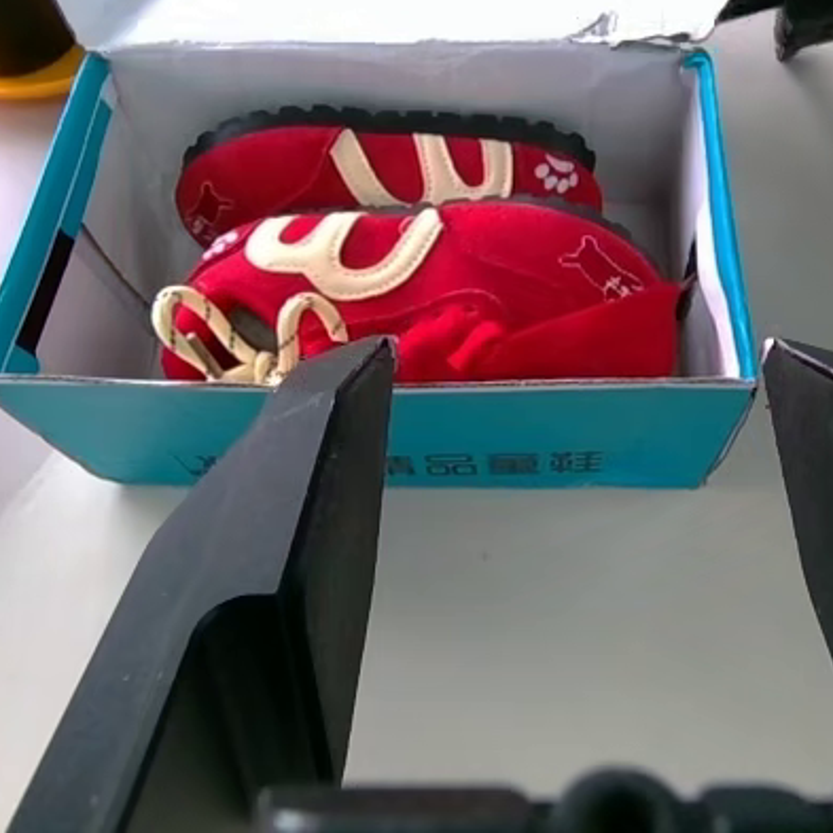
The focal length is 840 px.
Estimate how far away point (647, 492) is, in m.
0.272
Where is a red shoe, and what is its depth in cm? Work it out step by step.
Location: (291, 160)
Endpoints: (179, 182), (586, 147)
Size in the image = sqrt((586 - 179)^2 + (182 - 147)^2) = 409 px
Actual size: about 14.2 cm
Depth = focal length * actual size / size in the image = 840 * 14.2 / 409 = 29.2 cm
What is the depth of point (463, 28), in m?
0.287
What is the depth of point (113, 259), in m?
0.281
